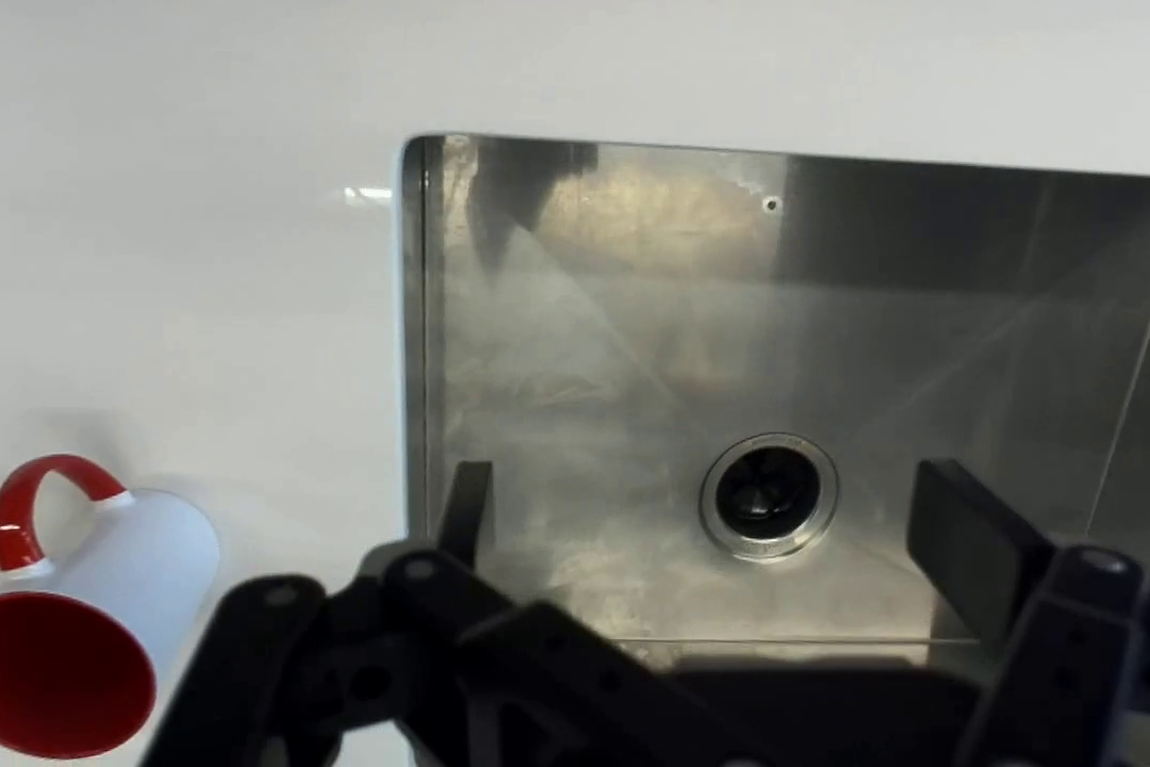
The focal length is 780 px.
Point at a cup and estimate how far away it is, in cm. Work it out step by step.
Position in the image: (140, 576)
Endpoints: (2, 584), (175, 657)
Size in the image = √((175 - 2)² + (657 - 584)²) = 188 px
Physical size ≈ 7.8 cm
Distance from the camera = focal length × physical size / size in the image = 780 × 7.8 / 188 = 32.4 cm
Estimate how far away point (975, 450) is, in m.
0.645
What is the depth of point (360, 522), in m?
0.440
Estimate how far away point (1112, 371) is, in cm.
62.6
